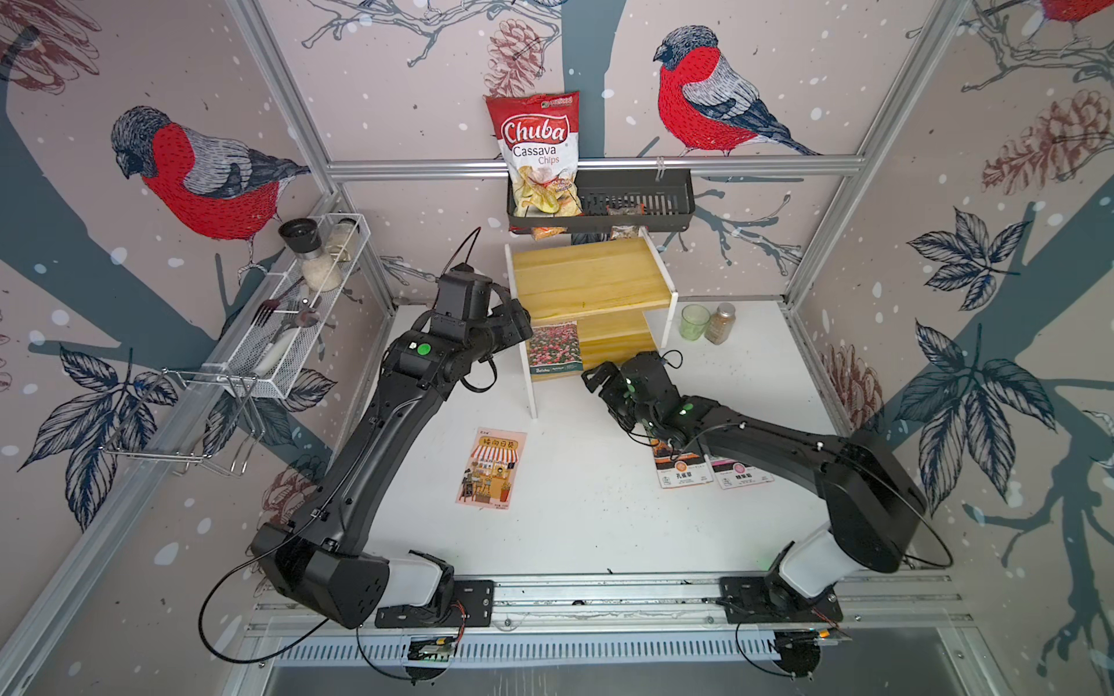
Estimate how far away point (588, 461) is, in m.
0.92
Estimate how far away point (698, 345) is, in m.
1.13
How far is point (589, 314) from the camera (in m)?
0.75
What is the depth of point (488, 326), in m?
0.62
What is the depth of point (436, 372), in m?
0.47
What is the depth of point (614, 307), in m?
0.76
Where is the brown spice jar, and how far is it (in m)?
(720, 325), 1.073 m
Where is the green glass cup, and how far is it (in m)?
(694, 317), 1.139 m
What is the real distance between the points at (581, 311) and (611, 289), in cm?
7.9
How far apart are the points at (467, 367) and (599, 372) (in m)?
0.31
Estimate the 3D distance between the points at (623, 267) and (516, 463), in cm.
47.4
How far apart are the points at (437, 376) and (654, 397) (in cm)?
34.1
